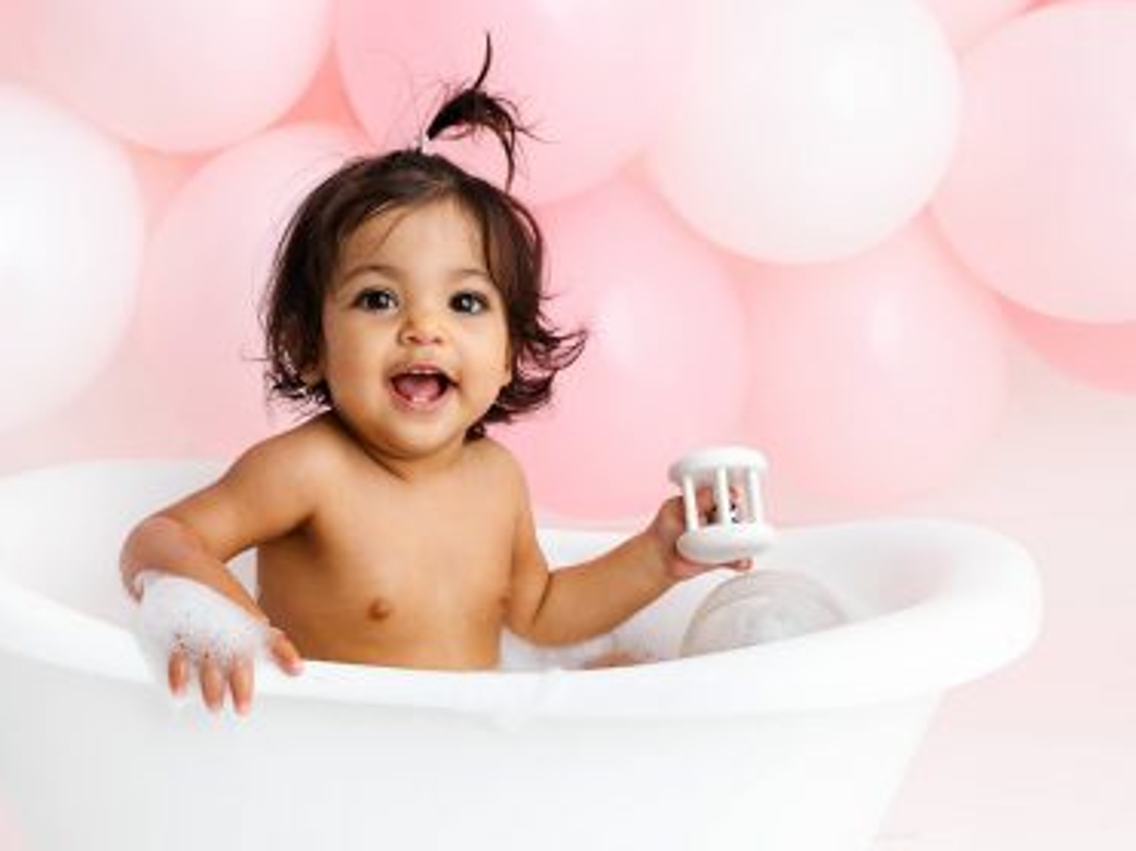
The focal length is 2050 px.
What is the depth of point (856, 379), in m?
1.973
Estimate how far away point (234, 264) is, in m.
1.821
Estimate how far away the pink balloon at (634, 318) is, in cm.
186.9
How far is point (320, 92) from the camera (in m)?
1.951
